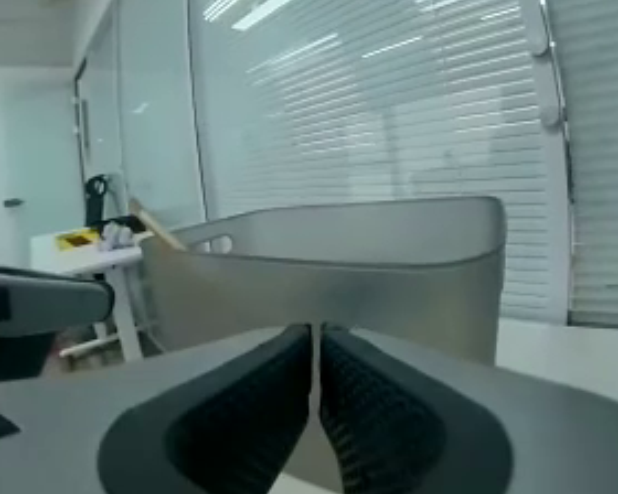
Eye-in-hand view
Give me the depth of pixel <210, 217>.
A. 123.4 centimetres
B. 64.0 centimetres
A

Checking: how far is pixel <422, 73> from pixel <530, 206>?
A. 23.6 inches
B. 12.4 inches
B

